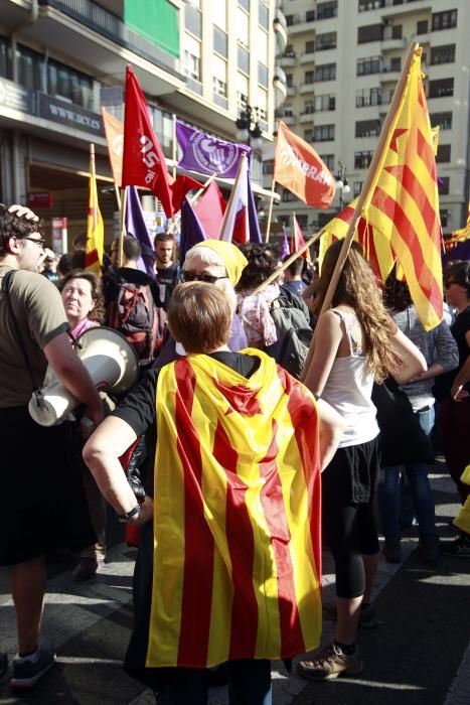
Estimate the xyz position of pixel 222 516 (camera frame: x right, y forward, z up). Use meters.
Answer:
(-0.04, 1.75, -0.49)

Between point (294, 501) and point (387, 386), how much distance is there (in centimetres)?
159

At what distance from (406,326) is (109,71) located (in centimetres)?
1966

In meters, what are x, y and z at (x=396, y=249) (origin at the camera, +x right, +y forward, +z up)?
(0.83, 3.04, 0.53)

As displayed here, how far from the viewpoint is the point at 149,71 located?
20859mm

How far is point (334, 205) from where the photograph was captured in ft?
162

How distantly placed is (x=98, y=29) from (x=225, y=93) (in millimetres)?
10928

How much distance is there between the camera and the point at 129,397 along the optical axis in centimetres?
178

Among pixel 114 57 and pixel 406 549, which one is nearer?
pixel 406 549

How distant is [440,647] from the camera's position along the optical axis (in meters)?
2.75

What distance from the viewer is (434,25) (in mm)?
46750

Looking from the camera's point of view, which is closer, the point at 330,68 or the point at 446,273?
the point at 446,273

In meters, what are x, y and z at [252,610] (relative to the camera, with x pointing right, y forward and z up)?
(0.05, 1.76, -0.77)

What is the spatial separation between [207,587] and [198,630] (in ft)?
0.43

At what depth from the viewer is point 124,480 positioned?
1.77m

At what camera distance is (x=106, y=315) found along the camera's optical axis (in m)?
4.71

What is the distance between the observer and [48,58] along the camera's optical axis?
1825 cm

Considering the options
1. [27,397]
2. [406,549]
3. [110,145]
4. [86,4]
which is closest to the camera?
[27,397]

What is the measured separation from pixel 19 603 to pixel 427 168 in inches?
111

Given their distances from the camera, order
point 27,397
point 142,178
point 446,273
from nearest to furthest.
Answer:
1. point 27,397
2. point 446,273
3. point 142,178

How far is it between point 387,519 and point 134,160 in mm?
3916

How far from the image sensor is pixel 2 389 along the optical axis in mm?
2357

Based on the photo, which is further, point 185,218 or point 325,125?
point 325,125
